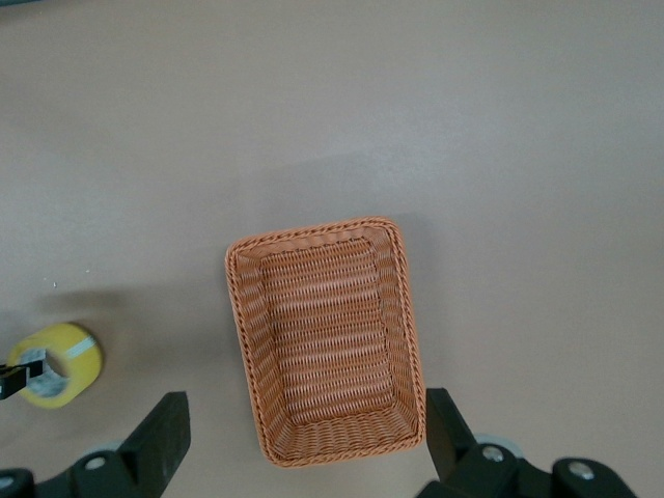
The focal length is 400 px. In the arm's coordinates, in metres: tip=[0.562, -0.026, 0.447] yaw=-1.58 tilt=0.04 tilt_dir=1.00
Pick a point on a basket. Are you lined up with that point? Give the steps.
Basket: pixel (322, 293)
Going straight down, the gripper lands at: (334, 262)
Offset right in the image ~ -0.019 m
Offset up in the image ~ -0.046 m
Image right, in the arm's axes = (cos(yaw), sin(yaw)) = (cos(-1.58), sin(-1.58)) = (-0.009, -1.000)
Image up, in the arm's axes = (-sin(yaw), cos(yaw)) = (1.000, -0.009)
Move = offset right * image right + offset up * image up = -0.019 * (-0.009, -1.000) + (-0.046) * (1.000, -0.009) = (-0.046, 0.019) m
New position = tip + move = (0.562, -0.026) + (-0.046, 0.019) = (0.516, -0.007) m
Length of the move = sqrt((-0.046)**2 + 0.019**2) = 0.050 m
Lined up (within 0.02 m)? 0.050 >= 0.02, so no
